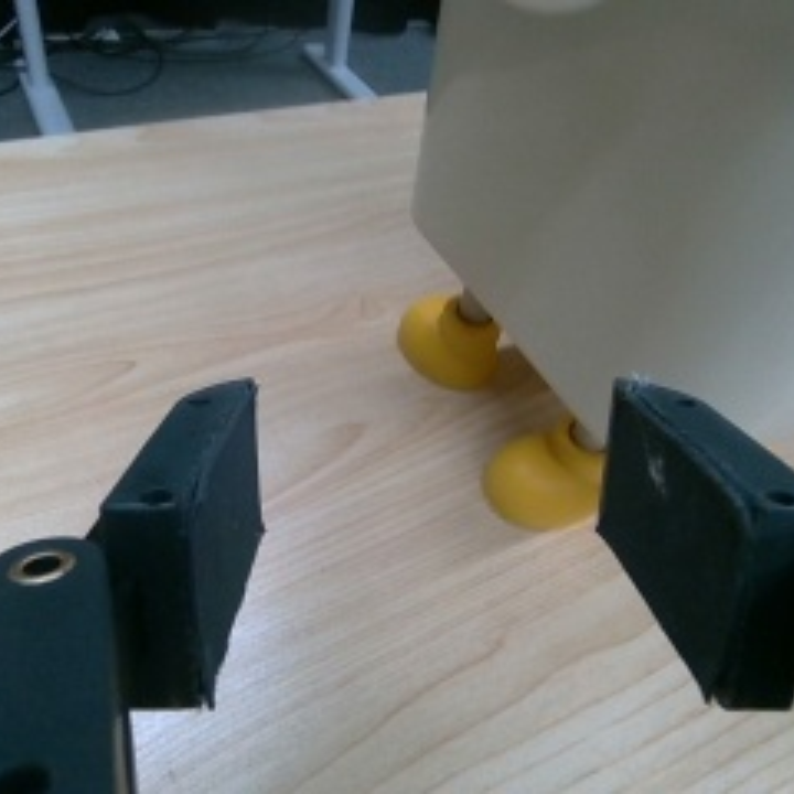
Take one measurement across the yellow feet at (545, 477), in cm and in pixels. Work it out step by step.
Physical span ≈ 3.5 cm
Edge pixels: (530, 434), (563, 528)
Span in the image = √((563 - 530)² + (528 - 434)²) = 100 px
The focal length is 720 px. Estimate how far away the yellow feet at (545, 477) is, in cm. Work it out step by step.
Depth = focal length × physical span / span in the image = 720 × 3.5 / 100 = 25.2 cm
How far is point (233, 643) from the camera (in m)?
0.21
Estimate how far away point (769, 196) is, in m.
0.14
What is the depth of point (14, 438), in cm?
24.8
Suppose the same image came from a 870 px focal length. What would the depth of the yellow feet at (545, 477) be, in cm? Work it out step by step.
Depth = focal length × physical span / span in the image = 870 × 3.5 / 100 = 30.4 cm
